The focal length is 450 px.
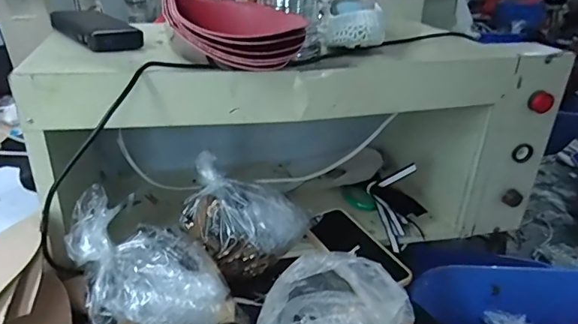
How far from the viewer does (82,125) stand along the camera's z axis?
48.4 cm

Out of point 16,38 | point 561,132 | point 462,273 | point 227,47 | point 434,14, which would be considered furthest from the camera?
point 434,14

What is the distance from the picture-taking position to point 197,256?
0.49 metres

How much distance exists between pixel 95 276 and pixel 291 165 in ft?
1.50

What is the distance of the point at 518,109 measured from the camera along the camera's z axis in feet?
2.01

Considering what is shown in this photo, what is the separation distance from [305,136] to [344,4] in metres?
0.23

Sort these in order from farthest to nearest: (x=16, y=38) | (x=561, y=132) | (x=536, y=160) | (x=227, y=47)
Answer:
(x=561, y=132) → (x=16, y=38) → (x=536, y=160) → (x=227, y=47)

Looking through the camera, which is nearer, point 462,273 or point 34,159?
point 34,159

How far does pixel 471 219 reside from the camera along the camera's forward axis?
27.24 inches

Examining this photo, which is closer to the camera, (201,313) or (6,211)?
(201,313)

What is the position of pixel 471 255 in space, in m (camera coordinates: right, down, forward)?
(0.592, 0.304, 1.472)

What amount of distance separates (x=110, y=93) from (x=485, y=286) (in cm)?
67.9

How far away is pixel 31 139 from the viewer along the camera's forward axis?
0.46 meters

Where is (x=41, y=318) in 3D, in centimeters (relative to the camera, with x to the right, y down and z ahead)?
(-27.2, 17.2, 47.7)

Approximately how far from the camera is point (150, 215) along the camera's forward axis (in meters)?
0.72

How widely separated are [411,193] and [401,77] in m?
0.23

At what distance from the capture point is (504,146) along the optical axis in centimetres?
64.1

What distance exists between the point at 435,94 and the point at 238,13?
29.7 cm

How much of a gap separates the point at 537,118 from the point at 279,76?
1.209ft

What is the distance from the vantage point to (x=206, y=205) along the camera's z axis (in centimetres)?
56.7

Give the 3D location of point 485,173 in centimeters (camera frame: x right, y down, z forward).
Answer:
(28.7, 1.7, 66.8)

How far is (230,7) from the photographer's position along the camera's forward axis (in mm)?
577

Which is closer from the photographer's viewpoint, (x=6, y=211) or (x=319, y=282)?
(x=319, y=282)
